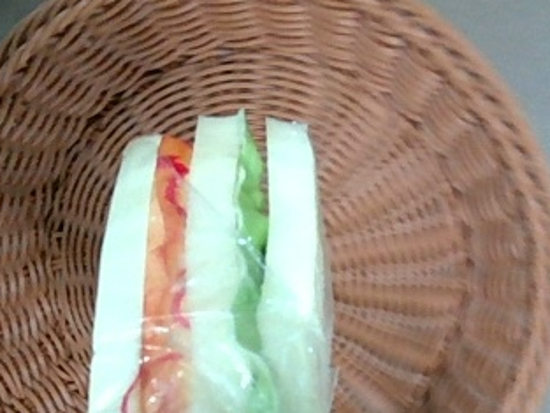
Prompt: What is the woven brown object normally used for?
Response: It is normally used for holding or carrying things.

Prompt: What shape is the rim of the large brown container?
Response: Its rim is rounded.

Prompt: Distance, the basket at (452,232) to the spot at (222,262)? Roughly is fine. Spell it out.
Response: twenty centimetres

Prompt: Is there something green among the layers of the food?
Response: Yes, there is.

